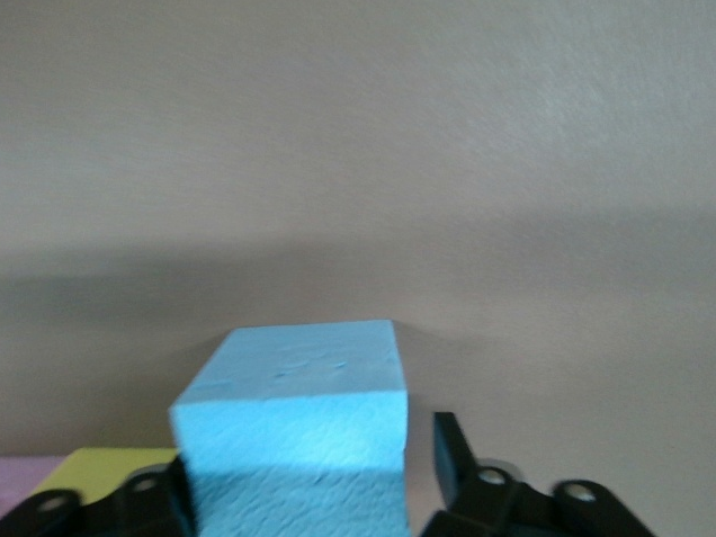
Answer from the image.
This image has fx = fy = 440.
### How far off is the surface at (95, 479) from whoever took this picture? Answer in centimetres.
roughly 16.0 centimetres

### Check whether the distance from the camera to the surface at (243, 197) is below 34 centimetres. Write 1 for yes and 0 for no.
1

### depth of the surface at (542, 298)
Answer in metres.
roughly 0.163 metres

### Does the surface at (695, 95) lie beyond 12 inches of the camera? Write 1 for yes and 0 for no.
0

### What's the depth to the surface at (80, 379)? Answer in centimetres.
roughly 17.1 centimetres

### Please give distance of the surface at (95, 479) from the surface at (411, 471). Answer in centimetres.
roughly 12.0 centimetres

